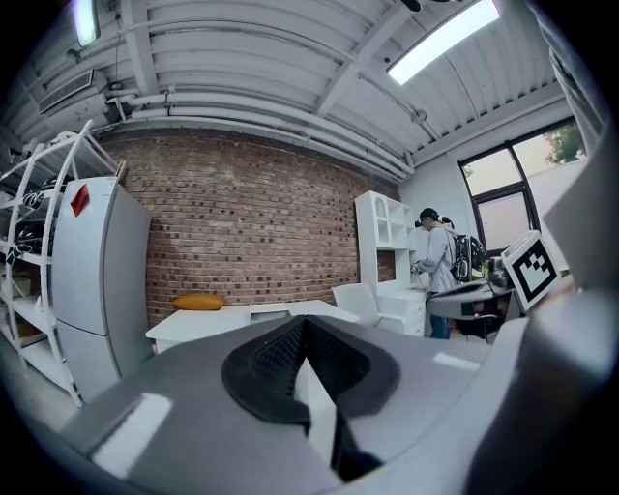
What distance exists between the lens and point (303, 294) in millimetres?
1411

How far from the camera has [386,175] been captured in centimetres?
238.8

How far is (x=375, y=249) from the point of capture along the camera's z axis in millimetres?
1496

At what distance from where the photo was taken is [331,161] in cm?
187.0

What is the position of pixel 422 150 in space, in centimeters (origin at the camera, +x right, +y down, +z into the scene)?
(212.8, -176.1, 198.9)

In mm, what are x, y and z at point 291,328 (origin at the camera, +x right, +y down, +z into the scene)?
(-10, 53, 86)

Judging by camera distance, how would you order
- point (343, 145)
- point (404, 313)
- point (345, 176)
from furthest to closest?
point (345, 176) > point (343, 145) > point (404, 313)

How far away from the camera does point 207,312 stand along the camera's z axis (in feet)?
2.869

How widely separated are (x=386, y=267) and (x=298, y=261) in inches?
53.83

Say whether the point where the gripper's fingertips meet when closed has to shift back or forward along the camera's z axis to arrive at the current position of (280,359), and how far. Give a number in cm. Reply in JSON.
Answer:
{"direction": "back", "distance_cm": 3.8}

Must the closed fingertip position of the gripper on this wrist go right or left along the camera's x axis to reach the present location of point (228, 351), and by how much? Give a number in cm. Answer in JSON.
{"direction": "left", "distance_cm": 4.6}

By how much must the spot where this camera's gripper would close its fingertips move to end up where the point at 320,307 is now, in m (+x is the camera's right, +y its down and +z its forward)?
(0.106, 0.463, 1.034)

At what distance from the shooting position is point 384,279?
1925 millimetres

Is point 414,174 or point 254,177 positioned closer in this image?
point 254,177

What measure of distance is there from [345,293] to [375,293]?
39.6 cm

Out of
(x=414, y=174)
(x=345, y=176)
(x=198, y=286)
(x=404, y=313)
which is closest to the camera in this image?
(x=198, y=286)

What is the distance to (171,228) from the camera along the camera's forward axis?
3.211 feet

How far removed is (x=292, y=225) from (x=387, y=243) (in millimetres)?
1111

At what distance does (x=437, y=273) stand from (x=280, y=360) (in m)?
1.648

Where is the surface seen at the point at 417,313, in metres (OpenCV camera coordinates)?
(1.096, 0.679, 1.167)

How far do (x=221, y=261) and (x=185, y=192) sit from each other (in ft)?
2.373

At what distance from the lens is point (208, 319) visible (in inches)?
30.10

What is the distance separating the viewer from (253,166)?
1377 millimetres

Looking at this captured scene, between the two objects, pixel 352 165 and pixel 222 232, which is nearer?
pixel 222 232

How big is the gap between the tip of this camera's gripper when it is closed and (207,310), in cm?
118.1

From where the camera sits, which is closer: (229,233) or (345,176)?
(229,233)

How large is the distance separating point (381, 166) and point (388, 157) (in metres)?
0.325
